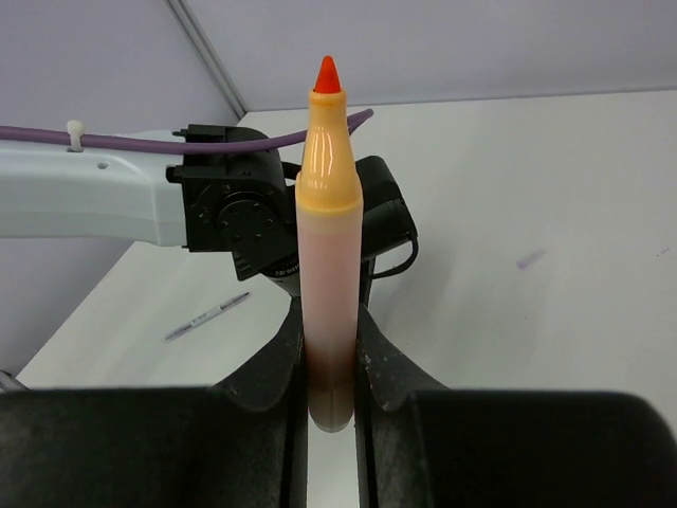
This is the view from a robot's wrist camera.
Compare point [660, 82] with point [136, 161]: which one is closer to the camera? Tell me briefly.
Point [136, 161].
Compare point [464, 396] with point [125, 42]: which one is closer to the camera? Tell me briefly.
Point [464, 396].
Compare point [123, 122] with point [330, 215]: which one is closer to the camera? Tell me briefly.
Point [330, 215].
